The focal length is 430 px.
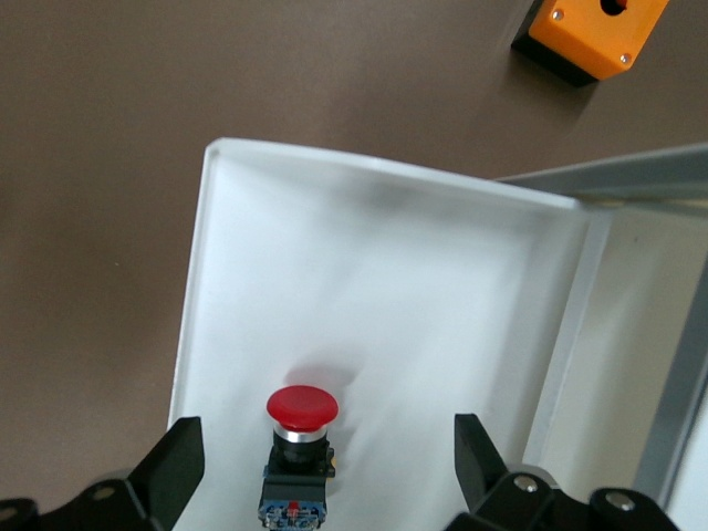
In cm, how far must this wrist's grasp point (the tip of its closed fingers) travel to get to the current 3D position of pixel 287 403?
7.1

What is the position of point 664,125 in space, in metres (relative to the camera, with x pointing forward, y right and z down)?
(0.401, 0.291, -0.134)

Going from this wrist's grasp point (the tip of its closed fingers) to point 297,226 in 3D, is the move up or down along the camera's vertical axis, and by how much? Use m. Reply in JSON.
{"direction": "up", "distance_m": 0.082}

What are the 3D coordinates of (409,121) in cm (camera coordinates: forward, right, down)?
(37.9, 4.7, -13.0)

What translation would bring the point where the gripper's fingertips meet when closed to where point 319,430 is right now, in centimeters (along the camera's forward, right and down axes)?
(6.2, -0.9, 2.7)

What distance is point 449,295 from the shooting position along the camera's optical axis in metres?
0.252

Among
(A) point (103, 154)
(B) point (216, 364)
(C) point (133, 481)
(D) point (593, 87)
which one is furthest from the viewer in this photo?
(D) point (593, 87)

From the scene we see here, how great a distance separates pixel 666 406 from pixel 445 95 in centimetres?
29.9

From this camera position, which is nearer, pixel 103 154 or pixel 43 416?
pixel 103 154

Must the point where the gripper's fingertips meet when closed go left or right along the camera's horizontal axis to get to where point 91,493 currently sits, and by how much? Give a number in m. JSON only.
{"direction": "left", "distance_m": 0.053}

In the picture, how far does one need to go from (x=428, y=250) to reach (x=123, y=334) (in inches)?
11.84

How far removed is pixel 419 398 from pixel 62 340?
33.0 cm

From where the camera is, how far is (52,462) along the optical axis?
404 mm

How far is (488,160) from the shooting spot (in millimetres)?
391

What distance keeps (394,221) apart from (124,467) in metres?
0.371

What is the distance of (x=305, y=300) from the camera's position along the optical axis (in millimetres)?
245

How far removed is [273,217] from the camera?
0.771 ft

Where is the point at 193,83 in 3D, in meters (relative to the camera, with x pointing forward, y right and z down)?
(0.358, -0.138, -0.155)

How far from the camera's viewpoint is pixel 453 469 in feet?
0.888

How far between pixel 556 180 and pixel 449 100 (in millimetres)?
199

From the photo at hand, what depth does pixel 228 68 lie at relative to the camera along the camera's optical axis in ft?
1.175

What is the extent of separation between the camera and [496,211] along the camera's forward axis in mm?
245

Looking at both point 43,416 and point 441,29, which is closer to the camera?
point 441,29

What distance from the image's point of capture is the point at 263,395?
9.89 inches

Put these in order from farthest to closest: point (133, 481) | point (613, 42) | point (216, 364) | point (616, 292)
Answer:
point (613, 42)
point (216, 364)
point (616, 292)
point (133, 481)

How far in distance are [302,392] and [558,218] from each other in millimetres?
177

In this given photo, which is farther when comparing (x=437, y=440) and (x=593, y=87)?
(x=593, y=87)
